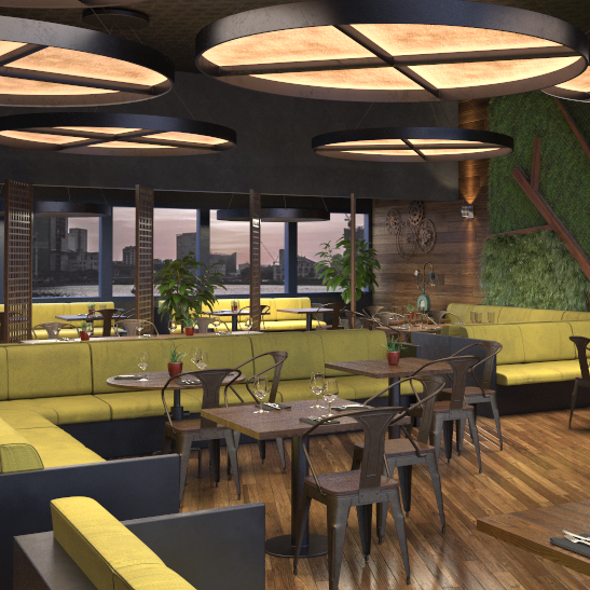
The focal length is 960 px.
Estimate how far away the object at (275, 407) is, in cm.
568.4
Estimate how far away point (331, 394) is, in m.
5.33
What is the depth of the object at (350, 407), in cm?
564.6
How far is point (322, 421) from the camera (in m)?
5.20
